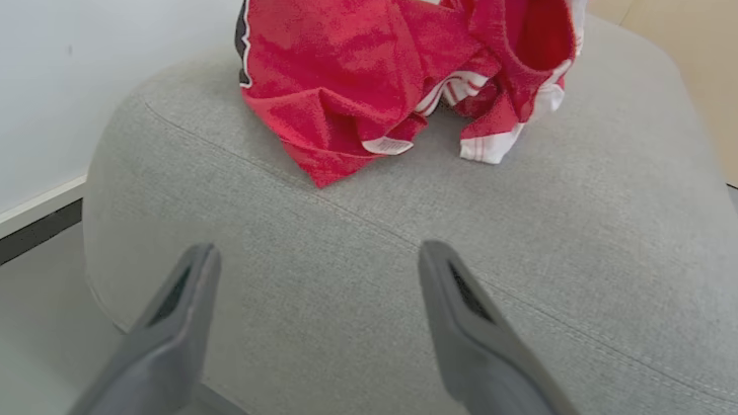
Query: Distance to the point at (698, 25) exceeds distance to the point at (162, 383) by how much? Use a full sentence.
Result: How much farther the point at (698, 25) is than the point at (162, 383) from the camera: 109.7 centimeters.
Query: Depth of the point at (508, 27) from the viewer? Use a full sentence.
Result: The estimated depth of the point at (508, 27) from the camera is 32.4 centimeters.
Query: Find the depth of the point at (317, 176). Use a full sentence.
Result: From the viewpoint of this photo, the point at (317, 176) is 33.5 centimeters away.
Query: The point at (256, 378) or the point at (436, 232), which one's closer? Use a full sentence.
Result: Between the point at (256, 378) and the point at (436, 232), the nearer to the camera turns out to be the point at (436, 232).
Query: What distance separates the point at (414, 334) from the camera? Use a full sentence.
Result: The point at (414, 334) is at a depth of 32.0 centimeters.
